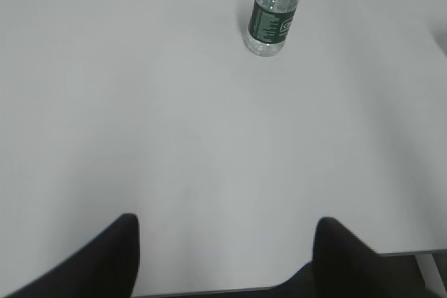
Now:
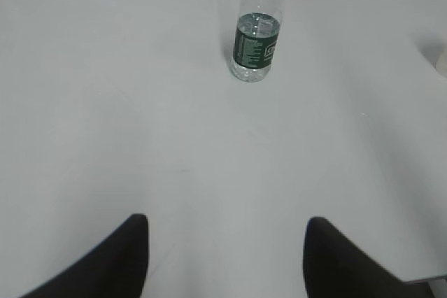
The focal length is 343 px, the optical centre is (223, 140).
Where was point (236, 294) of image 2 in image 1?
[237, 252]
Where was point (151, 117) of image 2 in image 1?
[165, 85]
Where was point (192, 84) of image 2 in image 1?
[207, 55]
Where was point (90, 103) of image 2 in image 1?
[107, 66]
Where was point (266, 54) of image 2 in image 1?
[282, 29]
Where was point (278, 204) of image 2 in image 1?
[282, 175]
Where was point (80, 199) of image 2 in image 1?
[97, 157]
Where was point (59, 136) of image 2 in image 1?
[77, 96]
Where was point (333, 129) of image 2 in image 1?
[341, 108]
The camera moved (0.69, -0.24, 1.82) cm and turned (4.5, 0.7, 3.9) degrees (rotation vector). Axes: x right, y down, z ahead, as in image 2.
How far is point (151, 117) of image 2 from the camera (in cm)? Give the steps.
Same point in image 1: (165, 85)
Lens distortion: small
Without the rotation = (165, 85) rotated by (-4.5, -0.7, -3.9) degrees = (159, 116)
Parallax in x = 159 - 151 = 8 px, too small to triangulate
Depth ≈ 44.1 cm
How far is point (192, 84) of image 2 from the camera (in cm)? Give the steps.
Same point in image 1: (207, 55)
Lens distortion: small
Without the rotation = (207, 55) rotated by (-4.5, -0.7, -3.9) degrees = (198, 84)
Parallax in x = 198 - 192 = 6 px, too small to triangulate
Depth ≈ 48.7 cm
